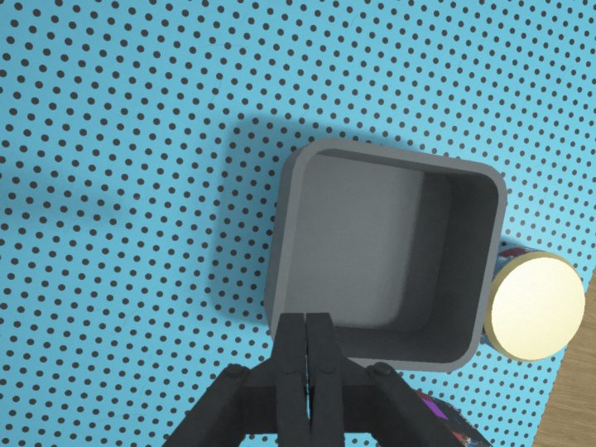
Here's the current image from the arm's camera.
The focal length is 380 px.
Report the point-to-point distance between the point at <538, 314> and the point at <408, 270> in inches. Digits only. 3.8
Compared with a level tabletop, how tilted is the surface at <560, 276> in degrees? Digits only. 0
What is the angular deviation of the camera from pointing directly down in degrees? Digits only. 12
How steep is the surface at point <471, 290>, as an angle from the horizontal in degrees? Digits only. 90
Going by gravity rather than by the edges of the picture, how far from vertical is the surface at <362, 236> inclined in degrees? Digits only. 90
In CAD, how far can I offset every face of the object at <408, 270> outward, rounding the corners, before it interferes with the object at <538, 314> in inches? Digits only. 0.6
